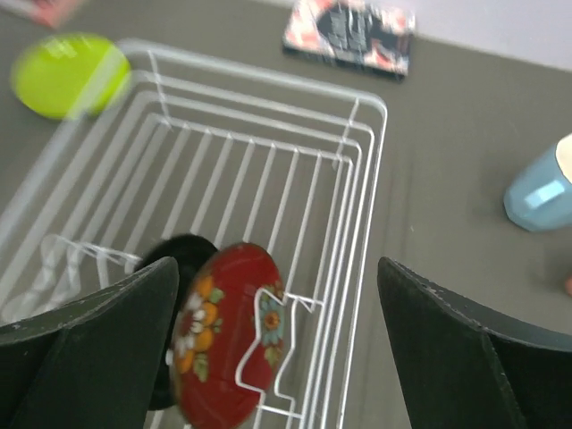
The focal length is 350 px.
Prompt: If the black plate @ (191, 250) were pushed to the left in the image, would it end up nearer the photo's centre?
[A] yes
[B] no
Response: [B] no

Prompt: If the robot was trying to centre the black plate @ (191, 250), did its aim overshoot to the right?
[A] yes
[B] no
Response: [A] yes

